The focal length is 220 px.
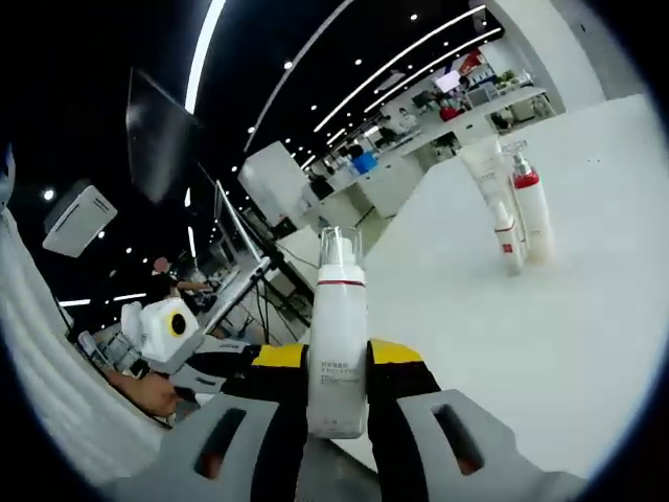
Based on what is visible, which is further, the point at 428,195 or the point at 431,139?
the point at 431,139

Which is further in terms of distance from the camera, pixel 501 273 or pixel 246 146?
pixel 246 146

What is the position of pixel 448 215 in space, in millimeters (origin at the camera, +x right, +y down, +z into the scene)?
(296, -81, 524)

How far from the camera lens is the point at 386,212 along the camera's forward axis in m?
3.20

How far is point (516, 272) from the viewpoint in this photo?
0.24 meters

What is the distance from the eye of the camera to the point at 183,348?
17.0cm

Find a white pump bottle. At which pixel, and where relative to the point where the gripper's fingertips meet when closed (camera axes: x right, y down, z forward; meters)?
(338, 346), offset (-0.010, -0.009, -0.032)

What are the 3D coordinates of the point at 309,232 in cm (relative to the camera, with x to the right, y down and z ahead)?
(-26.1, -14.0, 219.0)

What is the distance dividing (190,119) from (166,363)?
1.528ft

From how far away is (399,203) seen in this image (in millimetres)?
2946

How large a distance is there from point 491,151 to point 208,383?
0.40m

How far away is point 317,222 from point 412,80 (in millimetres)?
4588

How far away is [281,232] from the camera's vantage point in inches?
190.67

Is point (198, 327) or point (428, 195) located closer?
point (198, 327)

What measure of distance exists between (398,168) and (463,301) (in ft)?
8.68

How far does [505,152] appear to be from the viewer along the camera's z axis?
19.1 cm

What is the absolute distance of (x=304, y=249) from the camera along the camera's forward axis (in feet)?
7.00

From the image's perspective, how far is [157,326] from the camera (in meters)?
0.15

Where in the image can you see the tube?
(500,207)
